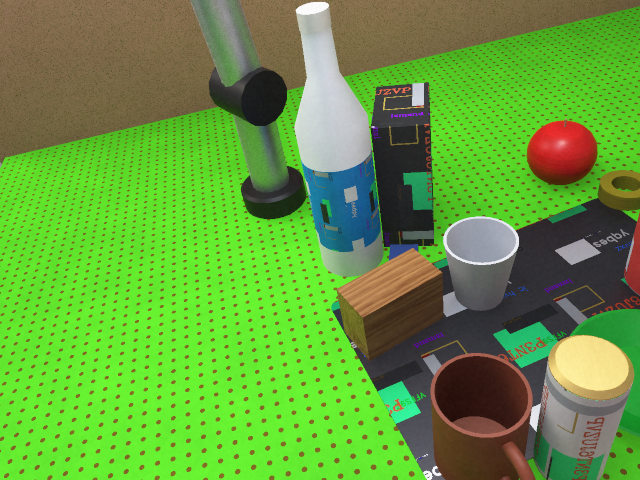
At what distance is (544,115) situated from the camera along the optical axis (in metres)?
0.872

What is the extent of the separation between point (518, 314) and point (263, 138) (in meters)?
0.368

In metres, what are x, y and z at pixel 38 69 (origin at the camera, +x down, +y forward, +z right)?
(-0.290, 0.969, -0.479)

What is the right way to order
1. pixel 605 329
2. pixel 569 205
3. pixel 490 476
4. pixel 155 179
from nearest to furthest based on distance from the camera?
1. pixel 490 476
2. pixel 605 329
3. pixel 569 205
4. pixel 155 179

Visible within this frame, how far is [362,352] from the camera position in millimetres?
585

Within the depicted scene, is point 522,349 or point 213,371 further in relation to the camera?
point 213,371

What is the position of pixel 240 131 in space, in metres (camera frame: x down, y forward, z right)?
(-0.137, 0.720, -0.100)

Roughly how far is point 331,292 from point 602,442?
32.9 cm

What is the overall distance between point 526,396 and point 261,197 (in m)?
0.446

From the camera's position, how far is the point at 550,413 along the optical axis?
407 millimetres

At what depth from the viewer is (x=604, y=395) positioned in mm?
366

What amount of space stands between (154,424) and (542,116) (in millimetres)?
697

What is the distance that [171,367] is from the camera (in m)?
0.613

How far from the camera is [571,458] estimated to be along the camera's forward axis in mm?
418

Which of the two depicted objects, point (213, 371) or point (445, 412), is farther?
point (213, 371)

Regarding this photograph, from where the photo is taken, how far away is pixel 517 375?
1.431 ft

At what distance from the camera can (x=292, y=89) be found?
1.079 m
